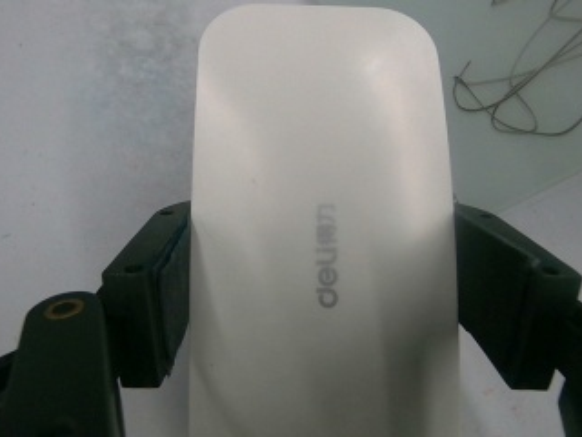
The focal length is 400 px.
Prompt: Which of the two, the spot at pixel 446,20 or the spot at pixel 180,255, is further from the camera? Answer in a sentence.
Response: Between the spot at pixel 446,20 and the spot at pixel 180,255, the greater distance from the camera belongs to the spot at pixel 446,20.

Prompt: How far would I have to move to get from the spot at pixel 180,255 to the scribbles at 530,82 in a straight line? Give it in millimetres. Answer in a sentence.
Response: The distance separating the spot at pixel 180,255 and the scribbles at 530,82 is roughly 171mm.

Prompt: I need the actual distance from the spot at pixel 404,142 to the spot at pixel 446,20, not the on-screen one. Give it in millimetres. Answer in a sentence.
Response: Measured point to point, the spot at pixel 404,142 and the spot at pixel 446,20 are 142mm apart.

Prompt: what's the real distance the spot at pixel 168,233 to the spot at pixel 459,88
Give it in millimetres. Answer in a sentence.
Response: The segment joining the spot at pixel 168,233 and the spot at pixel 459,88 has a length of 170mm.

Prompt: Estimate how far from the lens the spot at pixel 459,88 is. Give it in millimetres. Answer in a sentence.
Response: Along the camera's viewing axis, the spot at pixel 459,88 is 195mm out.

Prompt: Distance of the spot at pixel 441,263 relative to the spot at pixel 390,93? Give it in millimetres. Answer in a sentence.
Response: Measured in 3D, the distance from the spot at pixel 390,93 to the spot at pixel 441,263 is 40mm.

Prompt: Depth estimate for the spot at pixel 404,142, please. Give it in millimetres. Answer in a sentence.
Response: The spot at pixel 404,142 lies at roughly 90mm from the camera.

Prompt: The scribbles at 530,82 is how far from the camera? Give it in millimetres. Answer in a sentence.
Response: Relative to the camera, the scribbles at 530,82 sits at a depth of 174mm.

